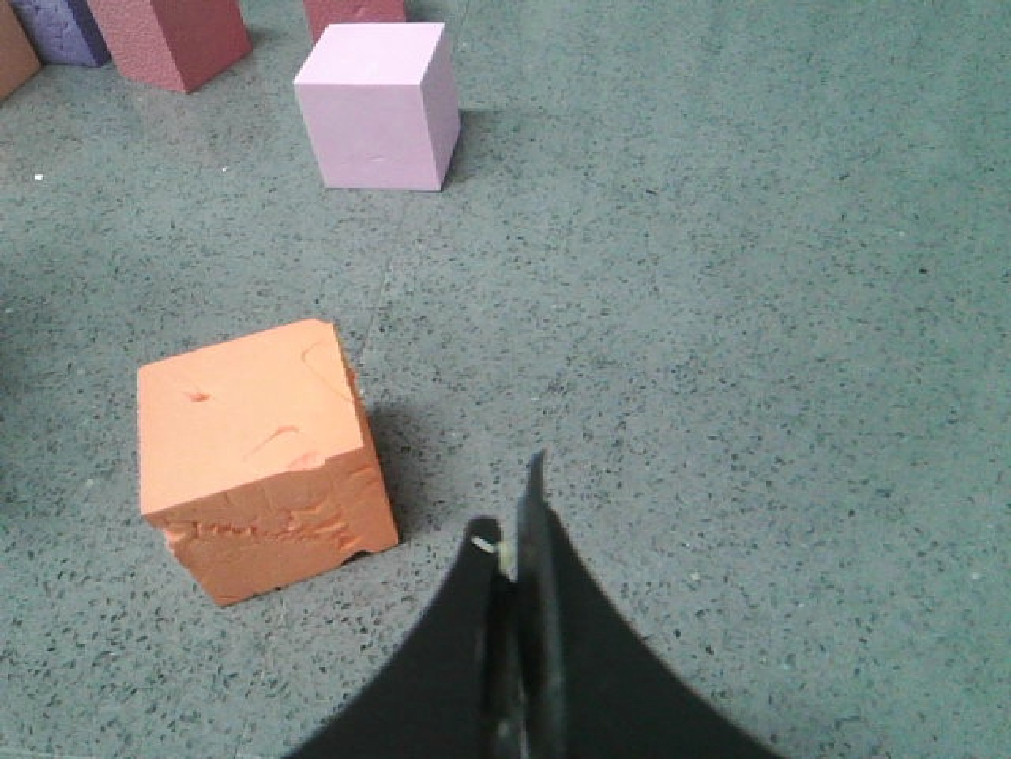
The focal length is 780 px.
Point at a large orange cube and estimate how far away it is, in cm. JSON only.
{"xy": [261, 459], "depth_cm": 22.5}
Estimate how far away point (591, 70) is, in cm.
47.4
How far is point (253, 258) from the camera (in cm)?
38.0
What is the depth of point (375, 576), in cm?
26.3
